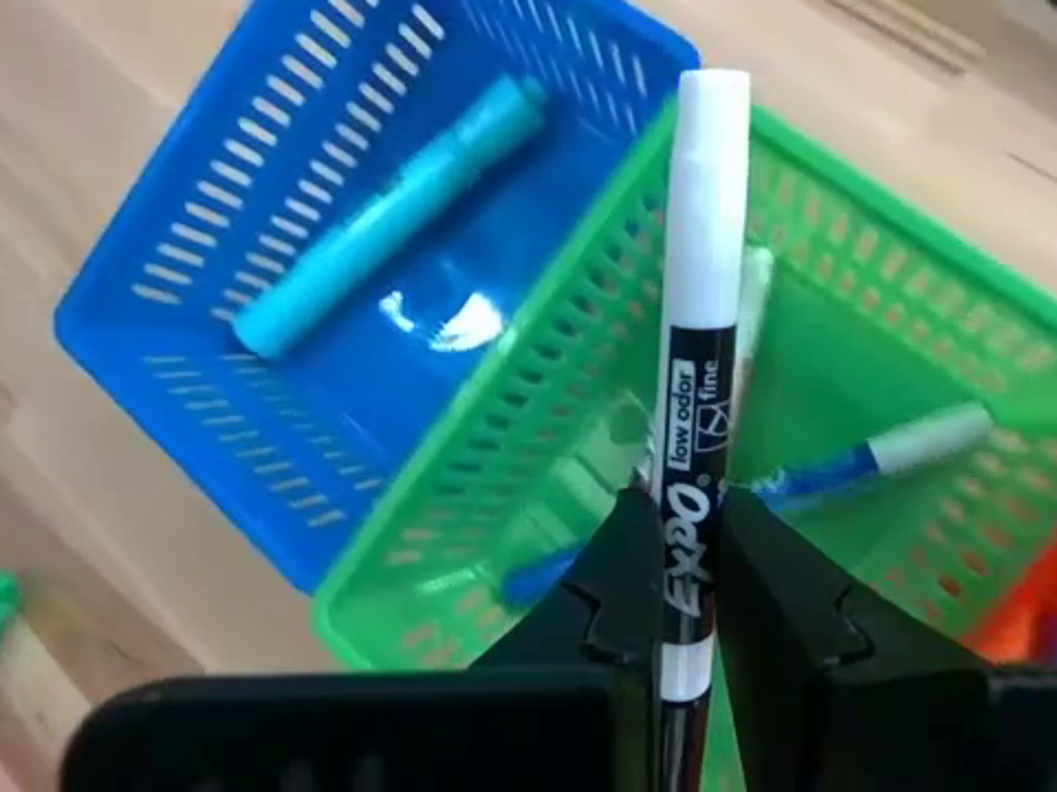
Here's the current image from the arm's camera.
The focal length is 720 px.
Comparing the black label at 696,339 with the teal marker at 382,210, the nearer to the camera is the black label.
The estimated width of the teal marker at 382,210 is 0.6 inches.
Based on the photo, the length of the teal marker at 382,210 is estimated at 4.8 inches.
